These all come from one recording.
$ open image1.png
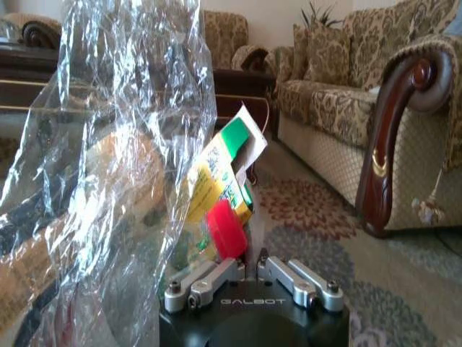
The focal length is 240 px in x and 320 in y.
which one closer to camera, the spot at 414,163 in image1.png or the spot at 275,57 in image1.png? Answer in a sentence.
The spot at 414,163 in image1.png is closer.

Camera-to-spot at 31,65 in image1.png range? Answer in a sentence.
That's 113 cm.

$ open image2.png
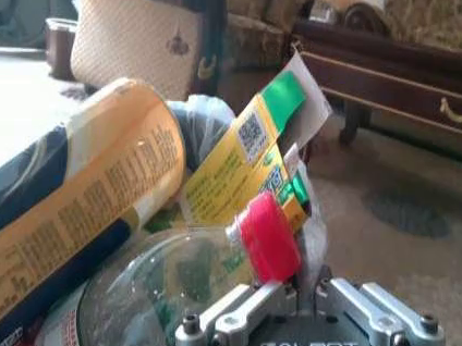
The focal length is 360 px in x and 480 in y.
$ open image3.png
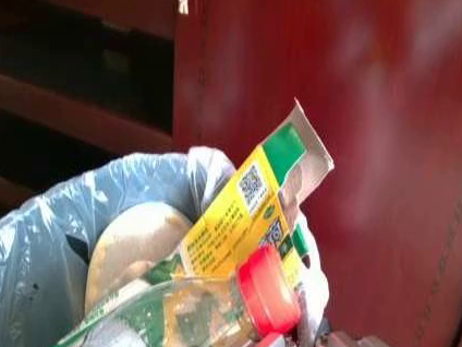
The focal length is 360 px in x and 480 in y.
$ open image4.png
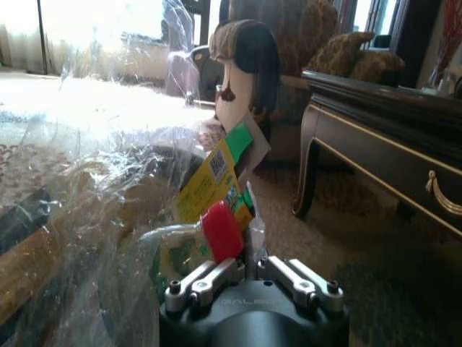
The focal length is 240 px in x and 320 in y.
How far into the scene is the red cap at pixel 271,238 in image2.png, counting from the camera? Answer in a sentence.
The red cap at pixel 271,238 in image2.png sits about 16 cm away.

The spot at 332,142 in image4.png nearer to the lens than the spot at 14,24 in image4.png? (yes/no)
Yes.

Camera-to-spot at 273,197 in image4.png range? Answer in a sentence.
The camera is 129 cm from the spot at 273,197 in image4.png.

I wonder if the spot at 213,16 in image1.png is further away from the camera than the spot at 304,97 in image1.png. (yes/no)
Yes.

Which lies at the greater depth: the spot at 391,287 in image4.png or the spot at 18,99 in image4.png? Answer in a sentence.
The spot at 18,99 in image4.png is the more distant one.

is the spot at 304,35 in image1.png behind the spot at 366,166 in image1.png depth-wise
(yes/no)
Yes.

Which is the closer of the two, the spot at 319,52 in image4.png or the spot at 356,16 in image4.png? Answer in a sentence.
Pretty sure it's the spot at 319,52 in image4.png.

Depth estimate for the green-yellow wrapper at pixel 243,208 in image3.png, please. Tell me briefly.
About 22 cm.

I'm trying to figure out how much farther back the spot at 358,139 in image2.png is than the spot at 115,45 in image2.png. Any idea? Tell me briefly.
by 35 cm

